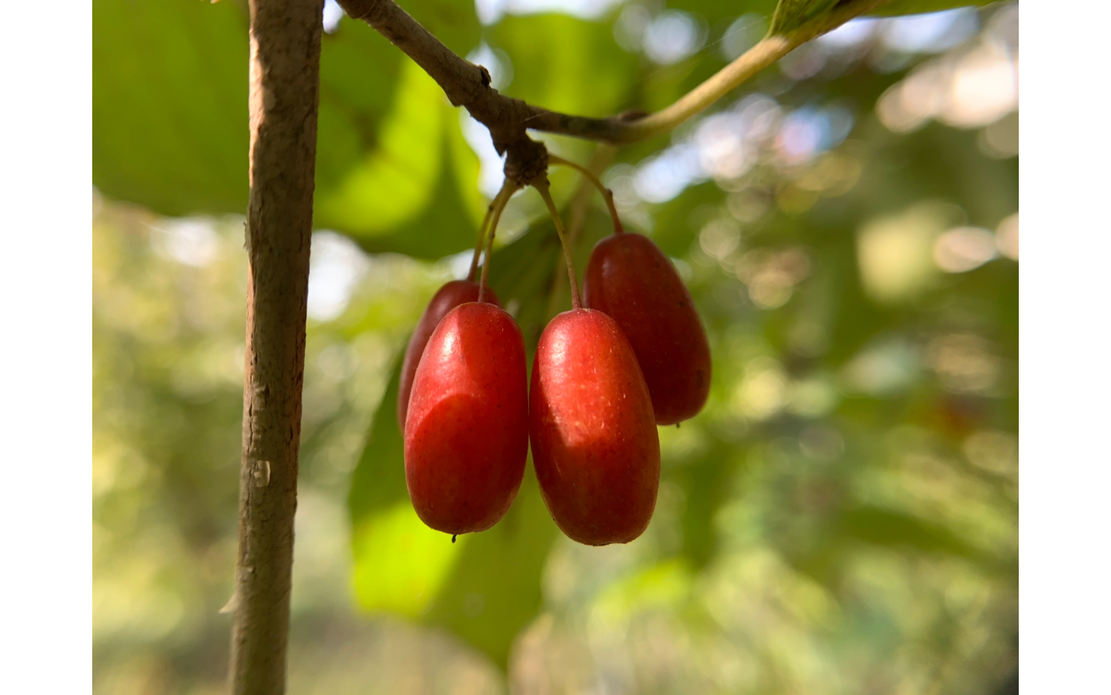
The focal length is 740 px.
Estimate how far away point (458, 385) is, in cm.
4.9
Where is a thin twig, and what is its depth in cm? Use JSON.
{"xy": [562, 236], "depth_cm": 6.2}
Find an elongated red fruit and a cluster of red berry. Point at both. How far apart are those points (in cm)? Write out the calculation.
Elongated red fruit: pixel (593, 430), depth ≈ 4.8 cm
Cluster of red berry: pixel (561, 399), depth ≈ 4.9 cm
Gap across the image ≈ 0.3 cm
Depth gap = 4.9 - 4.8 = 0.1 cm
Distance = sqrt(gap across the image^2 + depth gap^2) = sqrt(0.3^2 + 0.1^2) = 0.3 cm
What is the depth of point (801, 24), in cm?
6.3
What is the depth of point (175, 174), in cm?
8.5
